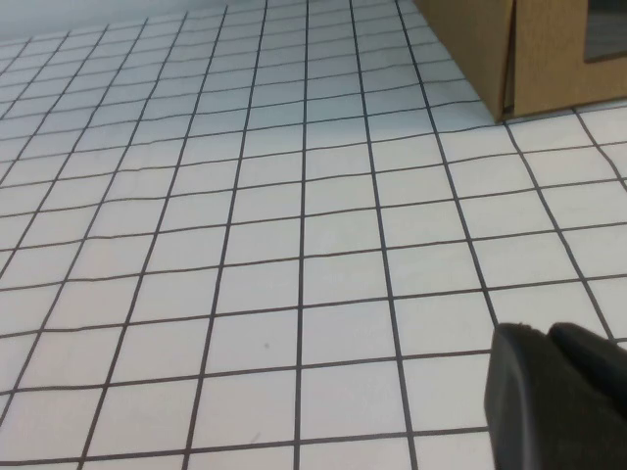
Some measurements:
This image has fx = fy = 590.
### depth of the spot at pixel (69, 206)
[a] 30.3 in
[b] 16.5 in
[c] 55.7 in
[b] 16.5 in

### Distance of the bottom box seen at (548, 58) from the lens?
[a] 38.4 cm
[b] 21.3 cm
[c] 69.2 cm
[a] 38.4 cm

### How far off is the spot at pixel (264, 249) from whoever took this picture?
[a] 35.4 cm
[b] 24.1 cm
[a] 35.4 cm

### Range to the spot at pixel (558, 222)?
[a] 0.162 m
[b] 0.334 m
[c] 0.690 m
[b] 0.334 m

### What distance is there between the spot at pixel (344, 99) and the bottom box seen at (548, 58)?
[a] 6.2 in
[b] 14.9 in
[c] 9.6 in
[a] 6.2 in

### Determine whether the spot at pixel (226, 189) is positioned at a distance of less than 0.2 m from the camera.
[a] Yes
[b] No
[b] No

